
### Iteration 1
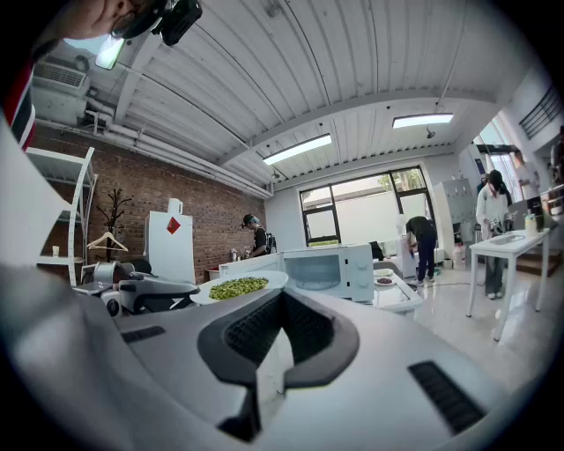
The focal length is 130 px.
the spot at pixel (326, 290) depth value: 56 cm
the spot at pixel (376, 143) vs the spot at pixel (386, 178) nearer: the spot at pixel (376, 143)
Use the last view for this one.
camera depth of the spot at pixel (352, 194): 318 cm

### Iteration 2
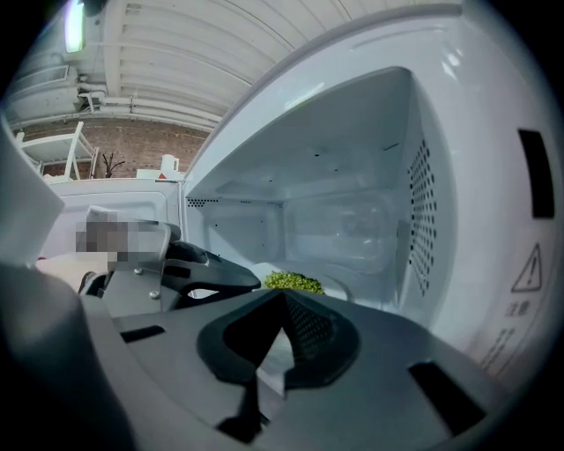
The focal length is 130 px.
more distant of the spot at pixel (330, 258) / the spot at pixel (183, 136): the spot at pixel (183, 136)
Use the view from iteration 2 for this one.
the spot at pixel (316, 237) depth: 32 cm
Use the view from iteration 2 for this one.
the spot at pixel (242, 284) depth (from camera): 13 cm
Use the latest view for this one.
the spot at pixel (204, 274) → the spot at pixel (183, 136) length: 252 cm
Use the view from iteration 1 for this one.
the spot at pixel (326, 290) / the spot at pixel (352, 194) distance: 327 cm
